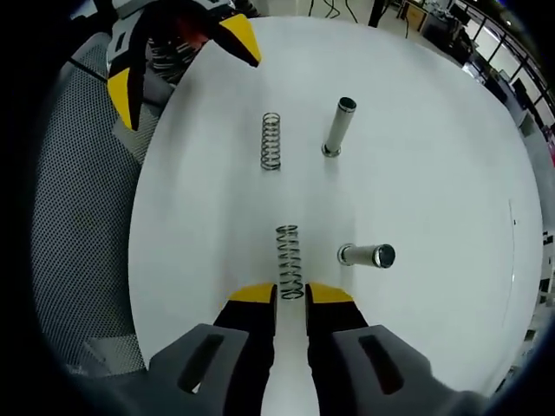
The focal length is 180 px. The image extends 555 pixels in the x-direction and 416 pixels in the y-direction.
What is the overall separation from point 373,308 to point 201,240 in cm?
14.8

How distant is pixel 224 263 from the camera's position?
0.423 feet

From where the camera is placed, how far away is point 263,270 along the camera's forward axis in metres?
0.13

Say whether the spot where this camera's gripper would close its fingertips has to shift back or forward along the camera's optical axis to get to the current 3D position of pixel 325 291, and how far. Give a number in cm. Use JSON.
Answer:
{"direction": "back", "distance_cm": 3.1}

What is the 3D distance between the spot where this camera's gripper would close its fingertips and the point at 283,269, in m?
0.02

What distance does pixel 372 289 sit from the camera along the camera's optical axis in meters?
0.12

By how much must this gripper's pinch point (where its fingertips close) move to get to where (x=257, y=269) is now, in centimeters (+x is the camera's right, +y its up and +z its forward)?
(-2.4, 1.5, 0.2)

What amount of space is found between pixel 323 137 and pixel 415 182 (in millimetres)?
100

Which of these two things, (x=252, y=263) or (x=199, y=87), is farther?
(x=199, y=87)

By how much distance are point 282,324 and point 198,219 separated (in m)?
0.11

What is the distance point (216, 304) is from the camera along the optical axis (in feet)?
0.40

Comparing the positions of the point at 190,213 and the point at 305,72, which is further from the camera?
the point at 305,72

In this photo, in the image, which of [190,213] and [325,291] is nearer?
[325,291]

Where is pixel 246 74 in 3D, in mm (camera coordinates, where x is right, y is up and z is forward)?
(-48, 164, 185)

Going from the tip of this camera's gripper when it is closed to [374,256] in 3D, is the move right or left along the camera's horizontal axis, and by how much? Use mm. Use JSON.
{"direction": "right", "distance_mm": 37}

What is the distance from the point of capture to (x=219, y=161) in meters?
0.15

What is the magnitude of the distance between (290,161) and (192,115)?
0.13 metres

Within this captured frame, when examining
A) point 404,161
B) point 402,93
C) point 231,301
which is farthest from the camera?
point 402,93

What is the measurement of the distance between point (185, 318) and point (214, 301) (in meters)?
0.04

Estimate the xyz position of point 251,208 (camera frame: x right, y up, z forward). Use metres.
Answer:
(-0.026, -0.002, 0.140)

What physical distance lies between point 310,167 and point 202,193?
0.307ft

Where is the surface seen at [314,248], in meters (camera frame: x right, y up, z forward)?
(0.022, -0.031, 0.131)

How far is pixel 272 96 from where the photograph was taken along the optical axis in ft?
0.56

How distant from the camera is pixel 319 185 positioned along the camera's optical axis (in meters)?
0.14

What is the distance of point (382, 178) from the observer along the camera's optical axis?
144mm

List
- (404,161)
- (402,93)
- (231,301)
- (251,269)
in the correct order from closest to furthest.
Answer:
(231,301), (251,269), (404,161), (402,93)

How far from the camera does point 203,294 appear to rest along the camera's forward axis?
12.3cm
